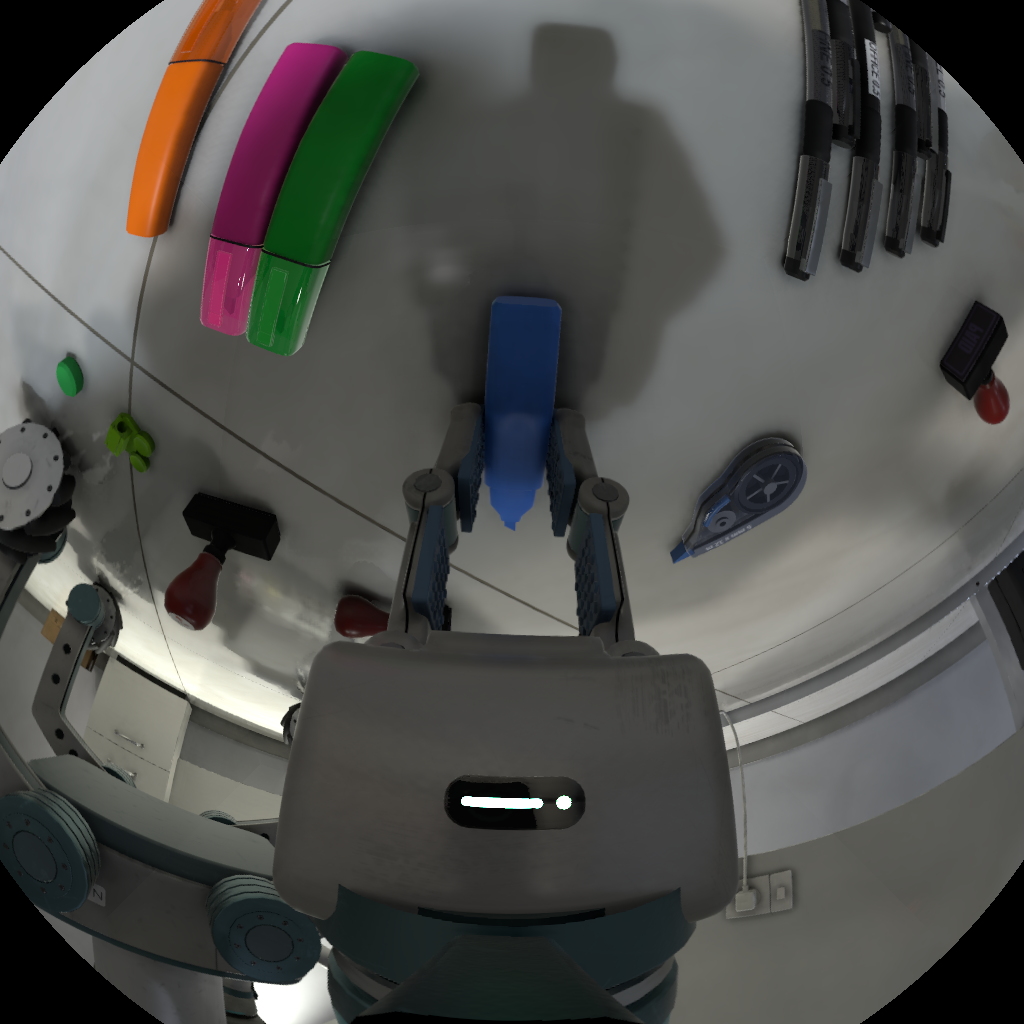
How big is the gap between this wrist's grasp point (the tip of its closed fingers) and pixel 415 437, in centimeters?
5.1

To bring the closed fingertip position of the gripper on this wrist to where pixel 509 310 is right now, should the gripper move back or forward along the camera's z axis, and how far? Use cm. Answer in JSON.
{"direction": "back", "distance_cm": 3.5}

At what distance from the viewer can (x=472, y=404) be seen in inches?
5.25

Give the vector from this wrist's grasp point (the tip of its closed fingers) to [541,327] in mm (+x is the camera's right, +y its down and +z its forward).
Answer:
(7, -35, -31)

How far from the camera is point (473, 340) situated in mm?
126

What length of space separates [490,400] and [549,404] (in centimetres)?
2.0

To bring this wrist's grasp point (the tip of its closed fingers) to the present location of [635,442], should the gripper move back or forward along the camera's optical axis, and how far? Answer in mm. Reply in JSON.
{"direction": "forward", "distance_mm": 22}

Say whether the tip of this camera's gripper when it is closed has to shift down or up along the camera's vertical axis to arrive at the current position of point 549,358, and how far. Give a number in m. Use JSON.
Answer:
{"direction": "up", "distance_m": 0.028}

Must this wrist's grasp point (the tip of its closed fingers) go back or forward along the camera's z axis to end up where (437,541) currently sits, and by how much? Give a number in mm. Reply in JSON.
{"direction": "back", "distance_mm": 44}

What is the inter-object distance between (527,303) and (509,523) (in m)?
0.10

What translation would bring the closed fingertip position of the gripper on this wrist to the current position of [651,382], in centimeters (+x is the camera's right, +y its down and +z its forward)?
(5.4, -3.0, 0.0)

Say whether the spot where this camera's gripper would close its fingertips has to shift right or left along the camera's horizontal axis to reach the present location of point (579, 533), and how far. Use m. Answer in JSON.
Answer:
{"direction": "right", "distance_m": 0.018}

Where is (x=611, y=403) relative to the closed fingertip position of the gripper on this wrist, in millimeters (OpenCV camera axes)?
(39, -23, 9)

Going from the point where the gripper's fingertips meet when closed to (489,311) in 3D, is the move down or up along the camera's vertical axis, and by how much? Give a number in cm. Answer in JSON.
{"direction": "up", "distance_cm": 4.9}

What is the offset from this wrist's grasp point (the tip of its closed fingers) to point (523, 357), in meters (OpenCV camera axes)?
(0.002, -0.028, -0.024)

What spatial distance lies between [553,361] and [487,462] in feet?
0.16

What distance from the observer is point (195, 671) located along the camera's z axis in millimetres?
591

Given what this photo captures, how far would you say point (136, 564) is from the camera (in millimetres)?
261

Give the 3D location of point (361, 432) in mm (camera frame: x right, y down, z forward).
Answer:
(-67, -36, 155)

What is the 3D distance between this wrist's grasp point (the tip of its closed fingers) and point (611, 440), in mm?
48
